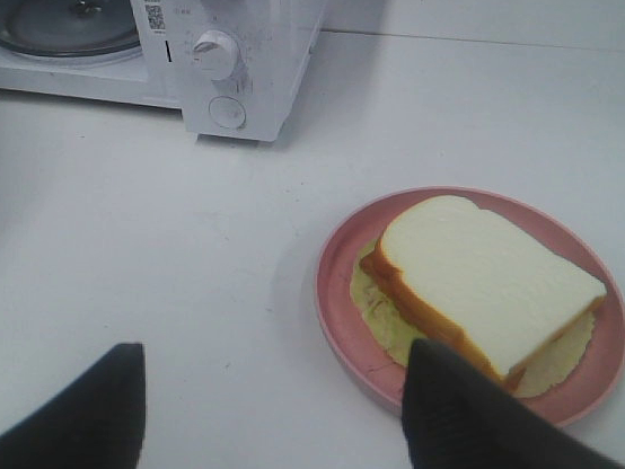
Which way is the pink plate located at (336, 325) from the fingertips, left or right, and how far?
Right 0.050 m
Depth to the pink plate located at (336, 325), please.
0.408 m
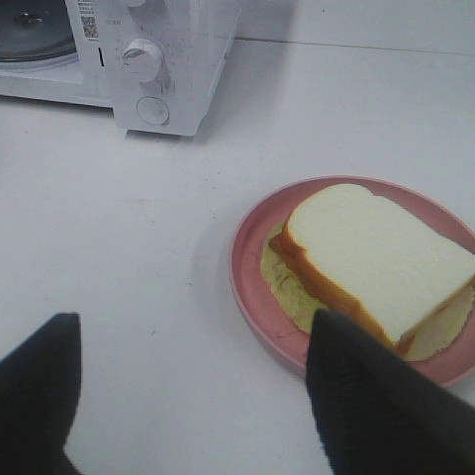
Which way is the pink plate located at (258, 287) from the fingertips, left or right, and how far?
Right 0.059 m
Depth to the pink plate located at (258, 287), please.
0.409 m
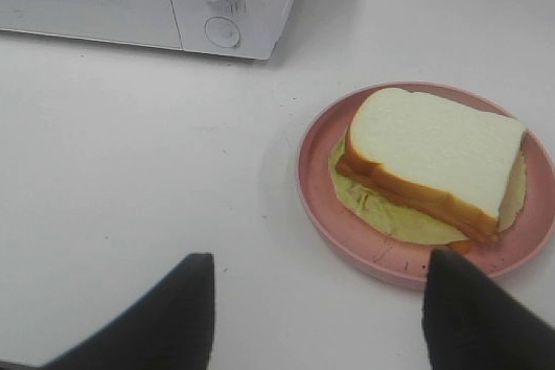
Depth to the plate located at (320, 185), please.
0.425 m
